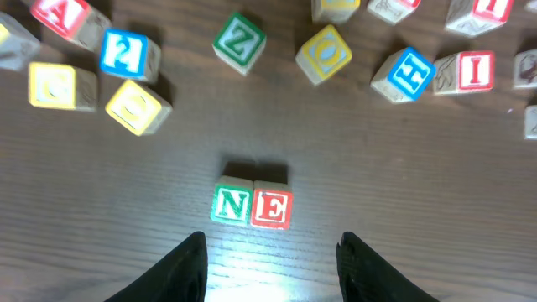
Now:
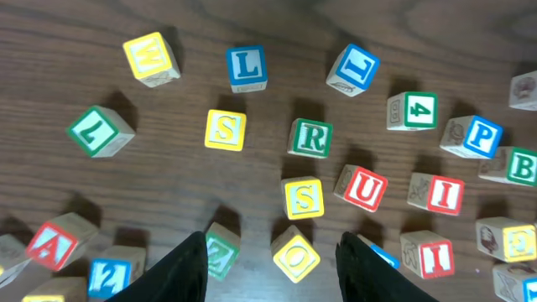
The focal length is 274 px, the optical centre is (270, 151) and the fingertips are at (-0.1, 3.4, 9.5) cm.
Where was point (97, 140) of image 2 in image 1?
out of view
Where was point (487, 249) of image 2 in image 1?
[526, 80]
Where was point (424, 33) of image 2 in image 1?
out of view
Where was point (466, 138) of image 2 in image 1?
out of view
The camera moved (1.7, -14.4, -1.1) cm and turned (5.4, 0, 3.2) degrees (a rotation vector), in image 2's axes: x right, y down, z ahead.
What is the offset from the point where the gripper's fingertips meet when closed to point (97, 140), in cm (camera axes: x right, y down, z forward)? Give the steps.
Match in image 1: out of view, so can't triangulate
Estimated depth ≈ 20.8 cm
Right of the camera ≈ -13.3 cm
Down from the camera ≈ -0.8 cm
Offset = (right, down, depth) − fingertips = (-13.3, -0.8, 20.8) − (-0.1, 3.4, 9.5) = (-13.2, -4.2, 11.3) cm
Would the fingertips close on that exact spot? no
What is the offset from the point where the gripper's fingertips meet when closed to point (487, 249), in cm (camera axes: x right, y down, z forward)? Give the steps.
Match in image 1: (526, 80)
Lens distortion: small
With the camera's turn undone = (526, 80) rotated by (-5.4, 0, -3.2) degrees = (517, 93)
Shift in y = 93 − 249 = -156 px
Pixels from centre = 93 − 151 = -58 px
Depth = (focal length × move down − pixels from centre × move ahead) / shift = (274 × (-14.4) − (-58) × (-1.1)) / (-156) = (-3945.6 − 63.8) / (-156) = -4009.4 / (-156) = 25.7 cm
Right of the camera ≈ 20.7 cm
Down from the camera ≈ 9.4 cm
Offset = (right, down, depth) − fingertips = (20.7, 9.4, 25.7) − (-0.1, 3.4, 9.5) = (20.8, 6.0, 16.2) cm
Would the fingertips close on that exact spot? no
